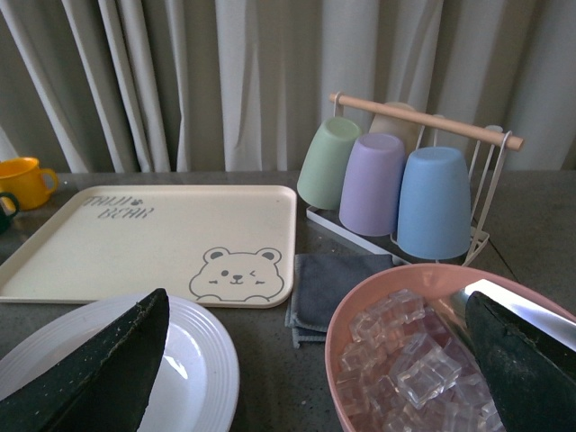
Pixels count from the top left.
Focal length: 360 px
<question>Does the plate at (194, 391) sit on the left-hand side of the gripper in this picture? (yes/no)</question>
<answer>Yes</answer>
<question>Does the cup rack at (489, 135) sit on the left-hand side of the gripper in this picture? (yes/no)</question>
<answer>No</answer>
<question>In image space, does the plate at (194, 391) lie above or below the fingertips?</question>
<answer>Below</answer>
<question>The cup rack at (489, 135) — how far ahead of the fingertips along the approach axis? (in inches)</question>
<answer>11.4</answer>
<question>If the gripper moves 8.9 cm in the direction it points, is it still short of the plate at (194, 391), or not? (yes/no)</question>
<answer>Yes</answer>
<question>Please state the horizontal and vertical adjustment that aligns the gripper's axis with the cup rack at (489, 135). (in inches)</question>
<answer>7.9 right, then 1.5 down</answer>
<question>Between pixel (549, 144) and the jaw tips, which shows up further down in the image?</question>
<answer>The jaw tips</answer>
